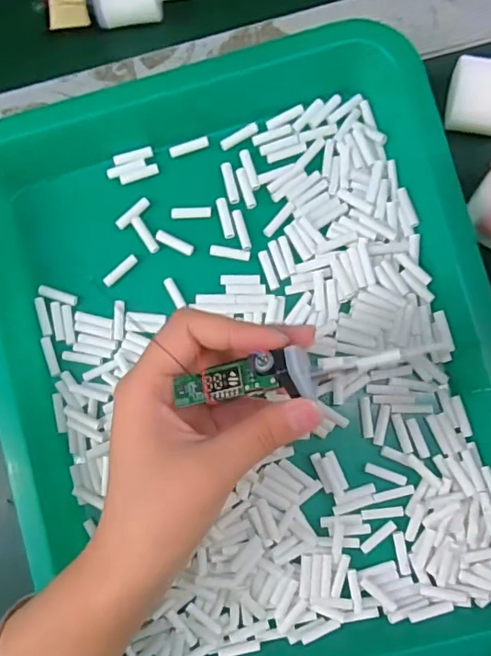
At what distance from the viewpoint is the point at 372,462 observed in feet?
0.916

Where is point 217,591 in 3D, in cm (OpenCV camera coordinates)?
(-1.5, 14.3, 26.4)

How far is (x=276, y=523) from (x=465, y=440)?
0.111 metres

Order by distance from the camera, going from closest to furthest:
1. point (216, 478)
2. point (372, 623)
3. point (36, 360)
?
point (216, 478)
point (372, 623)
point (36, 360)

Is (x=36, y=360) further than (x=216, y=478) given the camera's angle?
Yes

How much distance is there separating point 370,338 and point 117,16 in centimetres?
24.2

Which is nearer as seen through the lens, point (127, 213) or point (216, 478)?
point (216, 478)

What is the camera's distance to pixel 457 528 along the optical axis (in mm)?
263

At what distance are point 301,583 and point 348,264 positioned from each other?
0.175 metres

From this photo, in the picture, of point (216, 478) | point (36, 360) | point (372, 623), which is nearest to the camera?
point (216, 478)

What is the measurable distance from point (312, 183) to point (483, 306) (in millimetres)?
116

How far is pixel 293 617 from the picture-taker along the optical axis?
259 mm

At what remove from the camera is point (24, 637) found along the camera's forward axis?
205 mm

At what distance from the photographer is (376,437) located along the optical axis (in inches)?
11.07

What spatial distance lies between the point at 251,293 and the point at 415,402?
109mm

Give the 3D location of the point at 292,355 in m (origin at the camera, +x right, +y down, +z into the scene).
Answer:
(0.017, 0.011, 0.191)

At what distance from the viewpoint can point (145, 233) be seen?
30.8 centimetres

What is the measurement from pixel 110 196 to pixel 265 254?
96mm

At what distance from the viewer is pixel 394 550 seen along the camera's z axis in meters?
0.269

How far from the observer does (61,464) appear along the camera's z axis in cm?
27.6

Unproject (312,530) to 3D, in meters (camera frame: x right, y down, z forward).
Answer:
(0.037, 0.111, 0.270)

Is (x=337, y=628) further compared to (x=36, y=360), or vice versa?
(x=36, y=360)

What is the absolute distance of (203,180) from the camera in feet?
1.032
